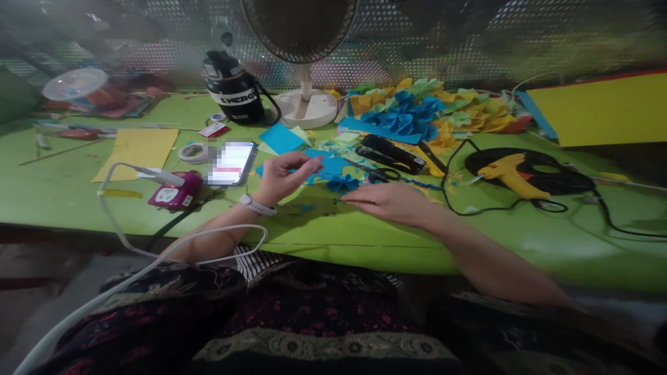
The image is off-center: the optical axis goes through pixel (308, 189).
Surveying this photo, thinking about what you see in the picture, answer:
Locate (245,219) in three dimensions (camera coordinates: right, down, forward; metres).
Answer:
(-0.096, 0.060, 0.247)

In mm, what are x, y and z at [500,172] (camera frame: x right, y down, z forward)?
(372, -43, 312)

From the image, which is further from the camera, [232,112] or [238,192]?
[232,112]

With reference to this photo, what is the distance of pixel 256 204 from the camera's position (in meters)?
0.242

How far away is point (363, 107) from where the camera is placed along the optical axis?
45.2 cm

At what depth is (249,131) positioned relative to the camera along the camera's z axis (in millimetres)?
449

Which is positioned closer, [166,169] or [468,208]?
[468,208]

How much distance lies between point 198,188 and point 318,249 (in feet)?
0.960

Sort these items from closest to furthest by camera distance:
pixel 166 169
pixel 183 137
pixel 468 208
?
pixel 468 208
pixel 166 169
pixel 183 137

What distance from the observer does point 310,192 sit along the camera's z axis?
336 millimetres

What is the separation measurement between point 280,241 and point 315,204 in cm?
10.8

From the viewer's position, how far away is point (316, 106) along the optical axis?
43.6cm

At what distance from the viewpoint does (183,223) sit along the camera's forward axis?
12.23 inches

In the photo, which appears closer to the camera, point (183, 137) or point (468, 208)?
point (468, 208)

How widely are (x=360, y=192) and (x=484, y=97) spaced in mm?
566

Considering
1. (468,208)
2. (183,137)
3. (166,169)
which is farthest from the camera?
(183,137)

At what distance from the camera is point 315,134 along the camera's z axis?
0.431 m

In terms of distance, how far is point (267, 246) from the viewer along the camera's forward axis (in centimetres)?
28.0

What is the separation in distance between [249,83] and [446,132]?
48.4 cm

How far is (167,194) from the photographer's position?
31.0cm

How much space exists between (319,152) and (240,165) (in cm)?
19.1

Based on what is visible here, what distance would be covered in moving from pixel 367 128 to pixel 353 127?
0.115 ft

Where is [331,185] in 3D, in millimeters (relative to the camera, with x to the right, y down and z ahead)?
(47, -12, 330)
